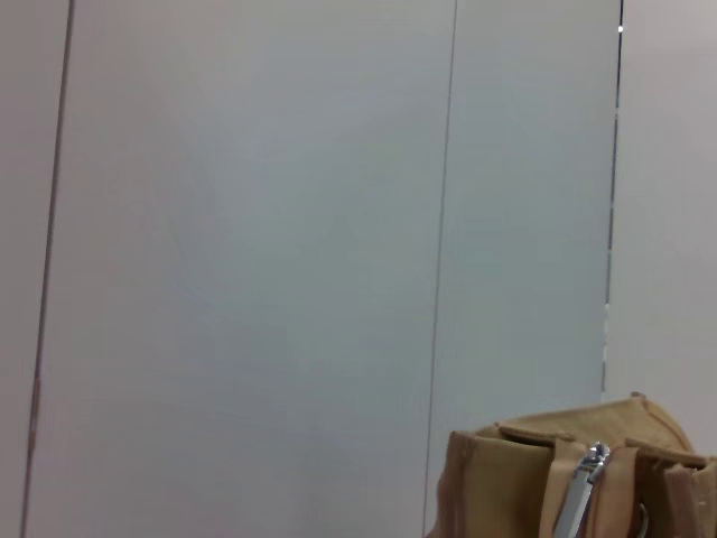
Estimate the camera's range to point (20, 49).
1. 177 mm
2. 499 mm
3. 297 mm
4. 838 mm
2

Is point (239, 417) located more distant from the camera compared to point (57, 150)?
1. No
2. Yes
2

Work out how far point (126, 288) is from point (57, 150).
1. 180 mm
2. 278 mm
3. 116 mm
3

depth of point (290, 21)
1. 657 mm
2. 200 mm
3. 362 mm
1

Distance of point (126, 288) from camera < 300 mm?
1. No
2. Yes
1

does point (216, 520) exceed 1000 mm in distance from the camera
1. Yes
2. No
2

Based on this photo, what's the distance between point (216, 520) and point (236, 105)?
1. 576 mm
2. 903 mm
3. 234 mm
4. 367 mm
4

